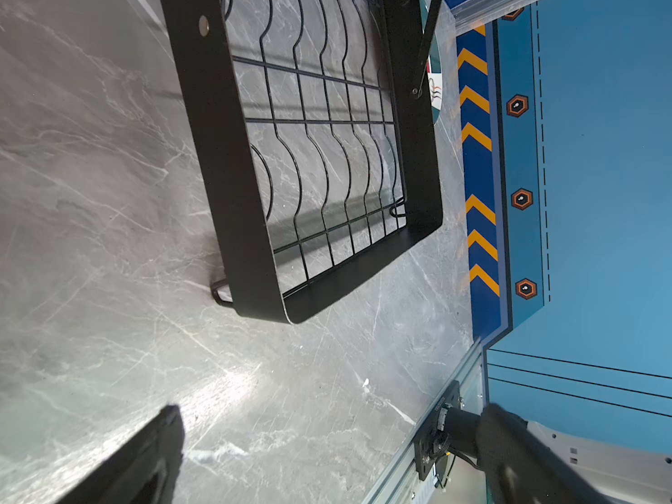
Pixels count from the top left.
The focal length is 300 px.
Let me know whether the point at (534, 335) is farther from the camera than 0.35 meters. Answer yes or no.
Yes
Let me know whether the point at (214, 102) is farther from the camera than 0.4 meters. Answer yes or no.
No
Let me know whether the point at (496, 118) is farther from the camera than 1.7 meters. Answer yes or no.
No
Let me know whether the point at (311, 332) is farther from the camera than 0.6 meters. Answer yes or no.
No
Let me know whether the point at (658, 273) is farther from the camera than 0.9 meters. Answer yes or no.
No
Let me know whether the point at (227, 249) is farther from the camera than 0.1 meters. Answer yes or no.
Yes
